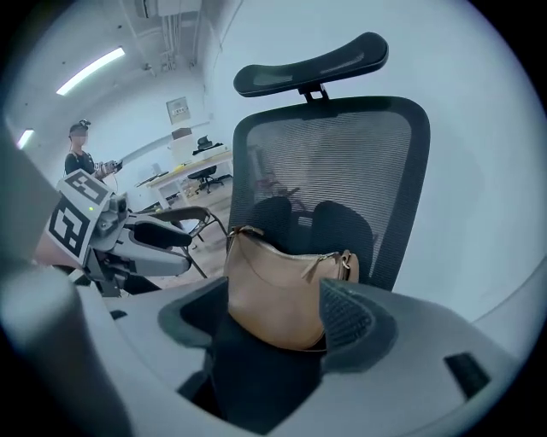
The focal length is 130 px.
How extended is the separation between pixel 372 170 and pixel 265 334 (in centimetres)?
42.3

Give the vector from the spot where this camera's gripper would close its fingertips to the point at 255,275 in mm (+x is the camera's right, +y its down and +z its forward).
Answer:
(-33, 77, 167)

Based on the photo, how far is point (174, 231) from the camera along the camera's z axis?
0.595 feet

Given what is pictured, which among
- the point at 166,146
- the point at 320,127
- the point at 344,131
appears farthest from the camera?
the point at 166,146

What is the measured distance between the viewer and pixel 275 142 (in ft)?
1.090

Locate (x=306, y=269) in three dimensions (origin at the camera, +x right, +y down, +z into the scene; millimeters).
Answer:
(63, 100, 233)

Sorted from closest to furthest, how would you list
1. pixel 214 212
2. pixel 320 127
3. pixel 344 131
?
pixel 344 131, pixel 320 127, pixel 214 212

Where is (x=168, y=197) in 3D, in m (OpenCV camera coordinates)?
(-2.557, -0.484, 2.624)

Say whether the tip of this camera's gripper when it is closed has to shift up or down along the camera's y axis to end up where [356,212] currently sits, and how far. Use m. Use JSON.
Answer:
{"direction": "up", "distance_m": 0.063}

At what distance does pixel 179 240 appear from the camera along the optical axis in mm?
186

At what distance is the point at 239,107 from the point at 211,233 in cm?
138.8

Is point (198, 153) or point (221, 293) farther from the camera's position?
point (198, 153)

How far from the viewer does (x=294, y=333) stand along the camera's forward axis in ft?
0.688

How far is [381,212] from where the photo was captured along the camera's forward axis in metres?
0.201

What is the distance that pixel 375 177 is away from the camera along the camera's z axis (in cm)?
20.8

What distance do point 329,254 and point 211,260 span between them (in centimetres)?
107.2

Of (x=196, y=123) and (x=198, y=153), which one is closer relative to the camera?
(x=198, y=153)

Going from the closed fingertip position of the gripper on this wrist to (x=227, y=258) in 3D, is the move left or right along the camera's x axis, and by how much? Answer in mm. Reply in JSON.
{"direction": "left", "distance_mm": 101}

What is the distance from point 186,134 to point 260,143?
1258mm

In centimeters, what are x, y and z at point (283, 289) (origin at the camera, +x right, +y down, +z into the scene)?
(2.0, 14.9, 24.3)

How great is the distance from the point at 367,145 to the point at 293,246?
27.3 centimetres

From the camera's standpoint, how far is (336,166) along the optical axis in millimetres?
248

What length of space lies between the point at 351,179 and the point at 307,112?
23.2cm

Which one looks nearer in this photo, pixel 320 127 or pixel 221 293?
pixel 221 293

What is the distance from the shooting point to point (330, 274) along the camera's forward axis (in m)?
0.199

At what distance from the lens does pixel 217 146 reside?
38.68 inches

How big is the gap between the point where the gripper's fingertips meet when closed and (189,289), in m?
0.064
